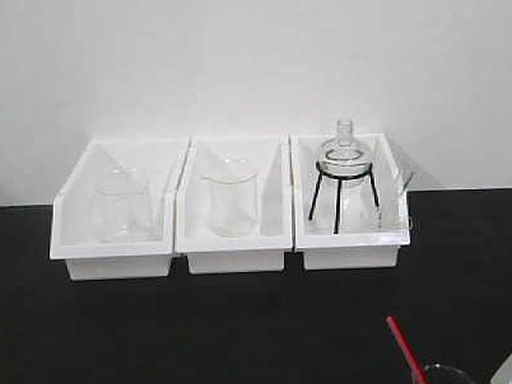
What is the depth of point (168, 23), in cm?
93.3
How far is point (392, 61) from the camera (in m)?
0.979
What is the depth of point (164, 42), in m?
0.940
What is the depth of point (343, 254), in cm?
86.0
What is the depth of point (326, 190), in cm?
104.6
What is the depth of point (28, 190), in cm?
103.1
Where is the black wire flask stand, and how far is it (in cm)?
(338, 197), 103.2 cm
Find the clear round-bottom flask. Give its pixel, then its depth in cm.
(343, 162), 90.2 cm
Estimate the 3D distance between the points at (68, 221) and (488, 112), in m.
0.660
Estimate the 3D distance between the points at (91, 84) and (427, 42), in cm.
52.2
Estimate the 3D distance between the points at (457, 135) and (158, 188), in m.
0.499
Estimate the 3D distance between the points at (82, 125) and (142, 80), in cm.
12.5
